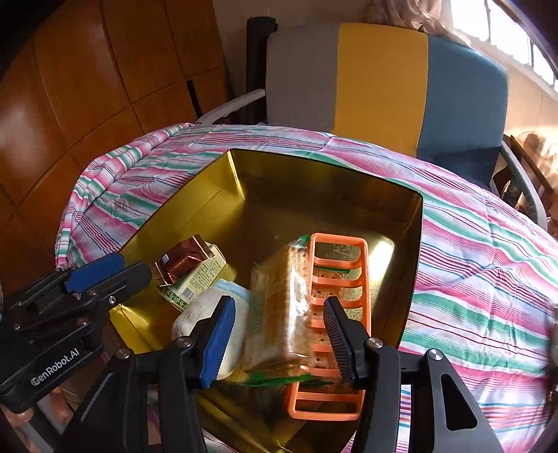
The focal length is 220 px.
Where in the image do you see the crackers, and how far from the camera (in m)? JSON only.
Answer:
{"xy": [279, 307], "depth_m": 0.133}

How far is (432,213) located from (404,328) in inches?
8.07

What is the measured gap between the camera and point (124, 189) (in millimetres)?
410

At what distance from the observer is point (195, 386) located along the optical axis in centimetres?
5.9

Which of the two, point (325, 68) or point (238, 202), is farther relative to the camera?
point (325, 68)

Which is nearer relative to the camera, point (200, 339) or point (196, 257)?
point (200, 339)

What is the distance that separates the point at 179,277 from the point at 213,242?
83mm

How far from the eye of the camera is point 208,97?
43.73 inches

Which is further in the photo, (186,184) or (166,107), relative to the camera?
(166,107)

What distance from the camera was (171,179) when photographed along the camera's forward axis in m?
0.371

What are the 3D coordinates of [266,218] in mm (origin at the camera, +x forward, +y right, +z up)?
(266, -14, 33)

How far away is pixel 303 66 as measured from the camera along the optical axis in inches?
27.81

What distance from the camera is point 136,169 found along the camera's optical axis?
46.7 centimetres

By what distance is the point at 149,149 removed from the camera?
0.527 metres

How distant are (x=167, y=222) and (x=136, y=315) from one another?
12.3 cm

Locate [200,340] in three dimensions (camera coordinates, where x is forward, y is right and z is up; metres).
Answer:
(0.077, -0.032, -0.039)

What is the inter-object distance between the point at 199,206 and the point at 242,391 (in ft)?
0.792

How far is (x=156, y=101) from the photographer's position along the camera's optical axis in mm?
835

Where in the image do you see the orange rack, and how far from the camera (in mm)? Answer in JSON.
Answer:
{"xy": [366, 290], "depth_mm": 144}

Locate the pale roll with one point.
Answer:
(209, 307)
